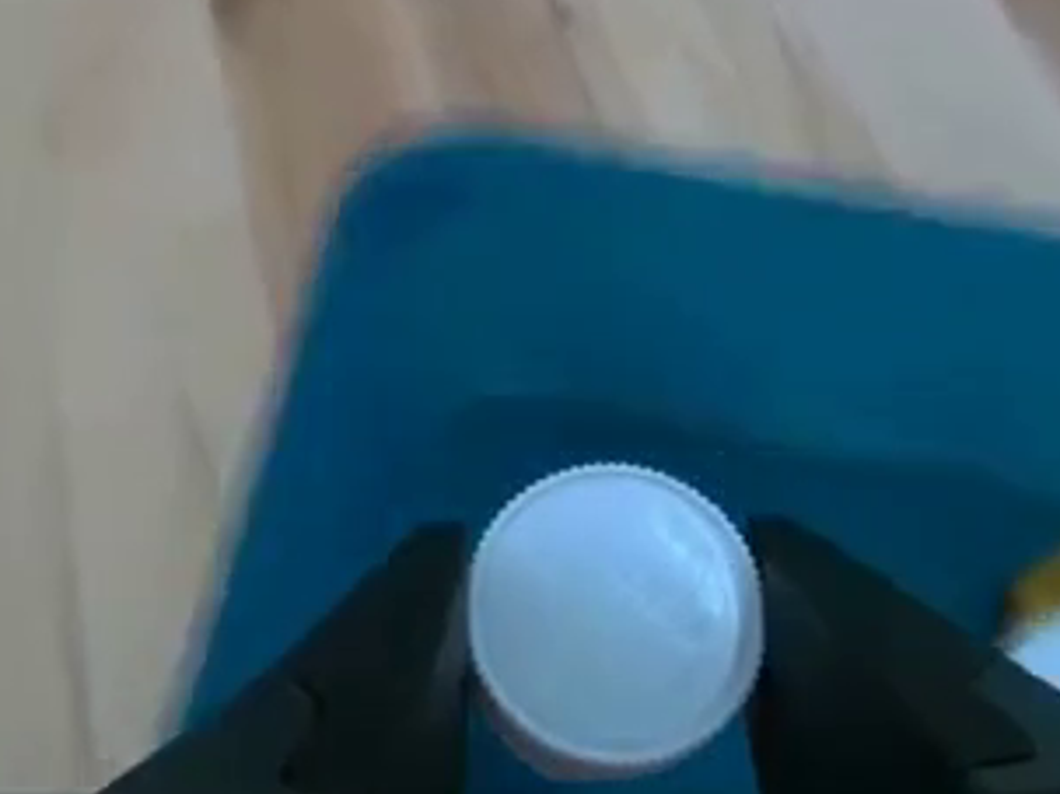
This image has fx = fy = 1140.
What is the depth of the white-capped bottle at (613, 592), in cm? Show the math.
True size ≈ 2.6 cm
Edge pixels: (613, 463), (613, 778)
Size in pixels = 778 − 463 = 315 px
Depth = focal length × true size / size in pixels = 1140 × 2.6 / 315 = 9.4 cm
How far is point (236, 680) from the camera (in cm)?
14.3
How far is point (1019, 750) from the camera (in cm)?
6.1
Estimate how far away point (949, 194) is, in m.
0.240
